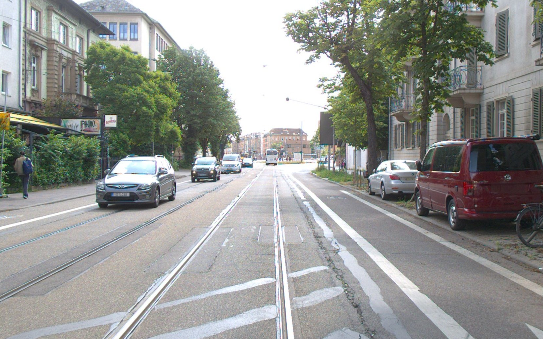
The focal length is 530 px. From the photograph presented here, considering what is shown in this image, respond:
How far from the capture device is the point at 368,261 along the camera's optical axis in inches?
314

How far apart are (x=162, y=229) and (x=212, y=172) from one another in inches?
940

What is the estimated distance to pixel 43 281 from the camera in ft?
21.5

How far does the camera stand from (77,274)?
6.96 meters

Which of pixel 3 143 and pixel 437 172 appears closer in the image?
pixel 437 172

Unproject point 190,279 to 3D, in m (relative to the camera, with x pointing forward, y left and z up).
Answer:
(6.79, 1.03, -1.33)

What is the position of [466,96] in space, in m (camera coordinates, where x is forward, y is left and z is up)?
(23.85, -8.83, 3.18)

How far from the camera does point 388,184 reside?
64.1ft

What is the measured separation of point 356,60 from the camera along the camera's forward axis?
89.7ft

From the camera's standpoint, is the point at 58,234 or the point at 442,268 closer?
the point at 442,268

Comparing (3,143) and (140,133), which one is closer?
(3,143)

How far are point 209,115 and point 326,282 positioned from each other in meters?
63.9

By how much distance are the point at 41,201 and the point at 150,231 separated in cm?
1141

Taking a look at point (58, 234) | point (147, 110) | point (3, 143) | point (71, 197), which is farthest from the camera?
point (147, 110)

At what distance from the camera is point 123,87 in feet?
133

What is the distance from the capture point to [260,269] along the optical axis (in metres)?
7.22

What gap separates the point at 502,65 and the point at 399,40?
6.79 meters

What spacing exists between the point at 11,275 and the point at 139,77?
37.2 meters

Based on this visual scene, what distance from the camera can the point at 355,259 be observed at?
801 cm

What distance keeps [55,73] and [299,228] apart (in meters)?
33.9

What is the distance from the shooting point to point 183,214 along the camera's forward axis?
1438 centimetres

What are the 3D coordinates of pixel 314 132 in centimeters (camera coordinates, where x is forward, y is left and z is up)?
(5868, -478, 387)

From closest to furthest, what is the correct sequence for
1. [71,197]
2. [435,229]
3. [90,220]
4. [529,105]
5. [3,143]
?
1. [435,229]
2. [90,220]
3. [529,105]
4. [71,197]
5. [3,143]
